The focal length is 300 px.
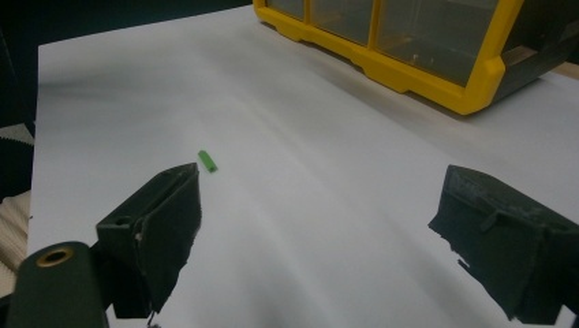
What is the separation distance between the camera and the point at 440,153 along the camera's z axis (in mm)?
233

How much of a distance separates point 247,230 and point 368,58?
9.19 inches

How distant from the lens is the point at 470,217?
75mm

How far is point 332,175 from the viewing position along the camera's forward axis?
0.222 meters

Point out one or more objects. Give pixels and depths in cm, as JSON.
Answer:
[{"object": "cabinet", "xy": [410, 73], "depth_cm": 28.5}]

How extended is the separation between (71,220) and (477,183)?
0.240 m

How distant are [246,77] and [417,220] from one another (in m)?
0.249

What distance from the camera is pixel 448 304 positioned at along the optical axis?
0.488 ft

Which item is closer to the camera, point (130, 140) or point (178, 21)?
point (130, 140)

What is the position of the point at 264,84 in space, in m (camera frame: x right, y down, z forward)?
(-0.028, -0.089, 0.335)

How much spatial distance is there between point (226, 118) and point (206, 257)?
0.149m

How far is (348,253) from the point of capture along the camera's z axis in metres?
0.173

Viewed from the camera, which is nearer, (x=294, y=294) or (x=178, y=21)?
(x=294, y=294)

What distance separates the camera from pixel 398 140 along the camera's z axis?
9.79 inches

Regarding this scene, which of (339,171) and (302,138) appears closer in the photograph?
(339,171)

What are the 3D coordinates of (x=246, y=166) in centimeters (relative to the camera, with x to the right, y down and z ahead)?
(-3.3, 0.2, 23.5)

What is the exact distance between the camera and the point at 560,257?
60 mm

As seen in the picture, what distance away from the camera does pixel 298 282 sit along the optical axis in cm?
16.2
